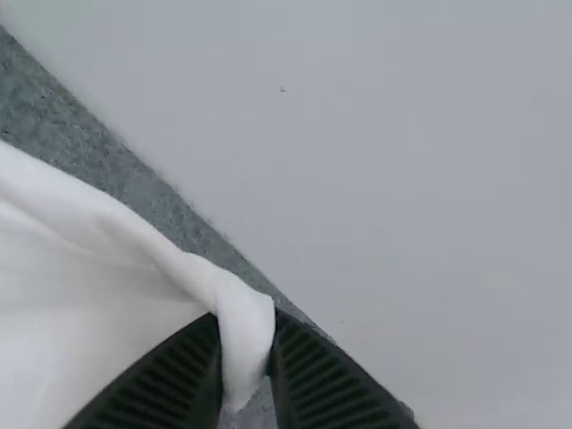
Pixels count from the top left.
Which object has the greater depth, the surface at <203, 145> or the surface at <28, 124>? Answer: the surface at <203, 145>
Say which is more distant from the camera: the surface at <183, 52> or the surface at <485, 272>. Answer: the surface at <485, 272>
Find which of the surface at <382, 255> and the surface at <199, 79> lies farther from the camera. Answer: the surface at <382, 255>
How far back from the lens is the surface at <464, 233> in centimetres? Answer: 34.0 cm
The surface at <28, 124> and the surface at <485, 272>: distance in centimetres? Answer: 34.4 cm
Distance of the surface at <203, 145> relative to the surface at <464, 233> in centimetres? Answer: 20.9 cm
